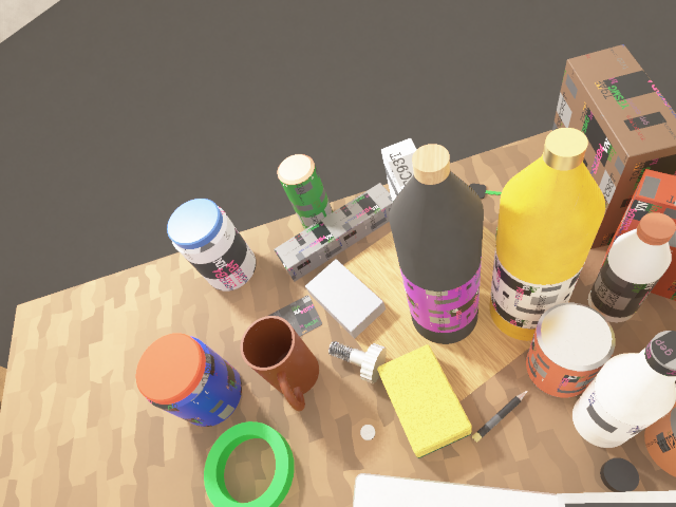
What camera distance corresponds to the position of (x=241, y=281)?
0.735m

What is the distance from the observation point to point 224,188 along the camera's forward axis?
1.938 metres

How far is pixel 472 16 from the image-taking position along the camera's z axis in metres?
2.142

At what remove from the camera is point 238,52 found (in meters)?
2.386

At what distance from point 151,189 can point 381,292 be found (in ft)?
5.263

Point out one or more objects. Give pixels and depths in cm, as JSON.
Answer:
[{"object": "bottle", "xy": [628, 393], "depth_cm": 41.3}, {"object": "can", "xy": [568, 349], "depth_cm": 49.2}]

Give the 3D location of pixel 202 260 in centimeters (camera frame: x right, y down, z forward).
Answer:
(-18.5, 0.9, 66.6)

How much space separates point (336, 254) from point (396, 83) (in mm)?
1490

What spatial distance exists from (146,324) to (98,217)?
57.39 inches

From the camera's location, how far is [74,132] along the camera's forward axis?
7.688 feet

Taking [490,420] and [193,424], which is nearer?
[490,420]

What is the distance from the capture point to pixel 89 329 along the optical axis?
772 millimetres

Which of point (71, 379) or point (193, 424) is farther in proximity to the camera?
point (71, 379)

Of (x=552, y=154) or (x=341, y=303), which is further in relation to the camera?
(x=341, y=303)

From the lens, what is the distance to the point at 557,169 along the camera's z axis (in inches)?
15.09

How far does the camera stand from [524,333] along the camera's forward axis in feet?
1.953

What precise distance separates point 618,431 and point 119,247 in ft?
5.979

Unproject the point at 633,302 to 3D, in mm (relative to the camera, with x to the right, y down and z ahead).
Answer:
(334, 56, 553)
